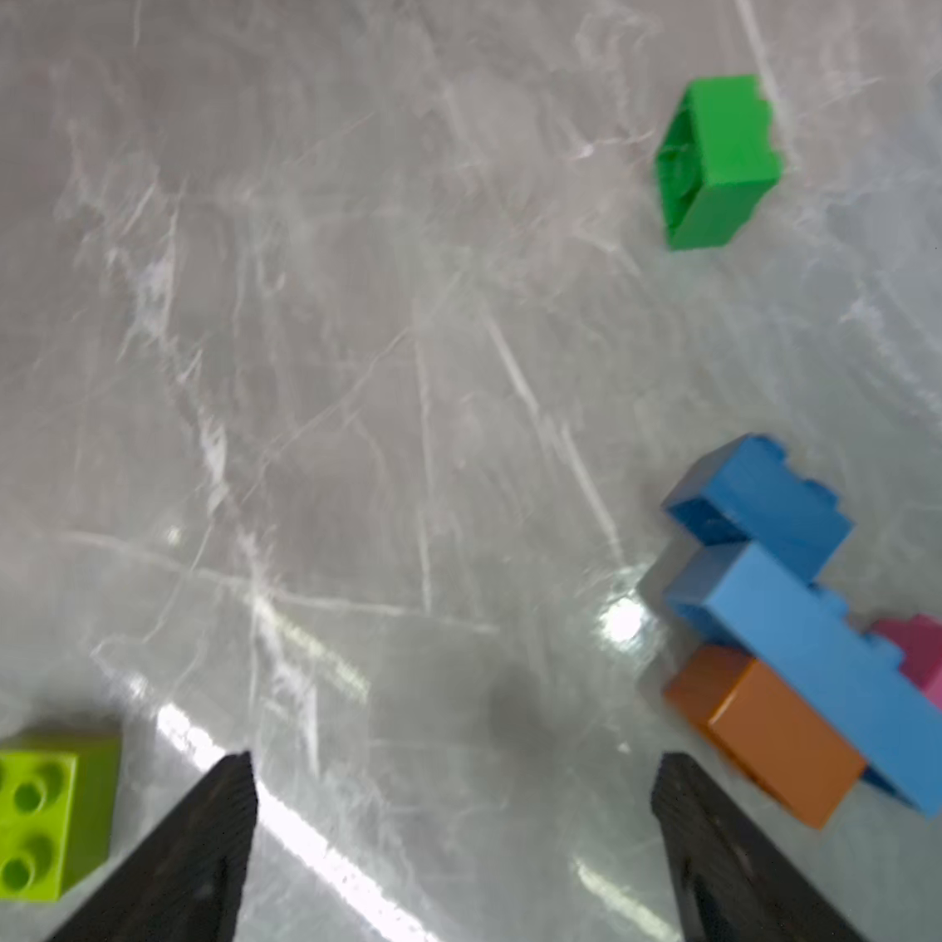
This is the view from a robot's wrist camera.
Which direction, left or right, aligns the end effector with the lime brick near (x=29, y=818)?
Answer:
left
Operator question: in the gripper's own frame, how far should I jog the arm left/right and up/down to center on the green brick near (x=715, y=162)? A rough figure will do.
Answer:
7 centimetres to the right; 9 centimetres up
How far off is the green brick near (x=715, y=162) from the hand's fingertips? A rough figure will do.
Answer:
16 centimetres
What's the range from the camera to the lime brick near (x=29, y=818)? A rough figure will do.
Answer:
14 centimetres
